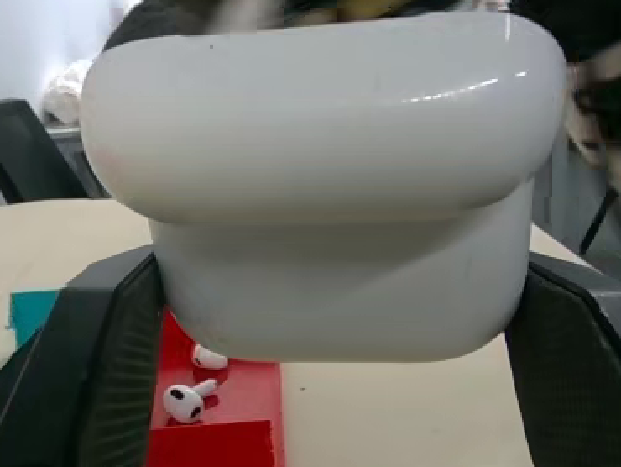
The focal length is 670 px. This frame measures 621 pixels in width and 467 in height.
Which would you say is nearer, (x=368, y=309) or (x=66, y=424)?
(x=66, y=424)

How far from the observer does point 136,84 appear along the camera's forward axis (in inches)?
3.06

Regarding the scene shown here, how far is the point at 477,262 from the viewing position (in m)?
0.08

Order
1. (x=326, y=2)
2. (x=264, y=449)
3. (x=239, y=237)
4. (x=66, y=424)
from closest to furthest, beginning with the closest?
(x=66, y=424) < (x=239, y=237) < (x=326, y=2) < (x=264, y=449)

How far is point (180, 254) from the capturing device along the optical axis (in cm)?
8.7

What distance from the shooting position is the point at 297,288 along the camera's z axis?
0.281 ft

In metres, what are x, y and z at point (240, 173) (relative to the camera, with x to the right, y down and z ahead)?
(-0.008, -0.007, 0.075)

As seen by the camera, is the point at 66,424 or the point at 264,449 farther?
the point at 264,449

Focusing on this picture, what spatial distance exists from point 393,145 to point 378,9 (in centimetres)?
11.4

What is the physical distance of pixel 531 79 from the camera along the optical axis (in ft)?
0.24

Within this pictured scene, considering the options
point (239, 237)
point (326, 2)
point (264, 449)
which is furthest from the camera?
point (264, 449)

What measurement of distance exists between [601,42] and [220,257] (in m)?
0.24

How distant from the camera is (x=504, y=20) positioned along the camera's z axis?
0.256 feet

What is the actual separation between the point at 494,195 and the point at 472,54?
0.052ft

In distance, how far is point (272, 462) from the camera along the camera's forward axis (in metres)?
0.27

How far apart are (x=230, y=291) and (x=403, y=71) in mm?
36

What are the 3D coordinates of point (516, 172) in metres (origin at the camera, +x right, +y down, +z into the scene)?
(0.023, -0.007, 0.074)

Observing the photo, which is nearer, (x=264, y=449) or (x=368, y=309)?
(x=368, y=309)

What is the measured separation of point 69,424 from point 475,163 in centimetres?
4.9

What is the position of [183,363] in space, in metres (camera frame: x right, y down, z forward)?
(-0.072, 0.073, 0.372)

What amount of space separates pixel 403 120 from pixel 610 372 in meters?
0.03

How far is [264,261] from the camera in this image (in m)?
0.09

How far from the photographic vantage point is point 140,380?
0.263ft
